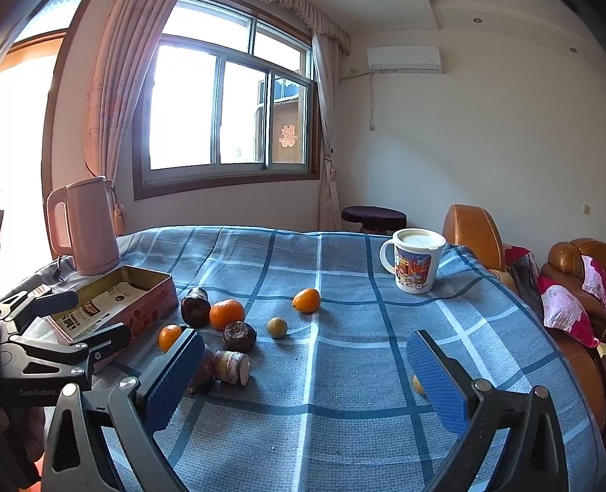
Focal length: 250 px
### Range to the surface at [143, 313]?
I'd estimate 27.3 cm.

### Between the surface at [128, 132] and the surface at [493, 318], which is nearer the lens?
The surface at [493, 318] is nearer.

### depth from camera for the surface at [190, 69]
I'd estimate 119.0 cm.

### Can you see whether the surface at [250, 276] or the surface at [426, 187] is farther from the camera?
The surface at [426, 187] is further away.

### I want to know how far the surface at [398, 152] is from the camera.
It's about 224.6 cm away.

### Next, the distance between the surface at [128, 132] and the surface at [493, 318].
~146.4 cm

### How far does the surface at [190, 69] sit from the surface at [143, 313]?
roughly 167.2 cm

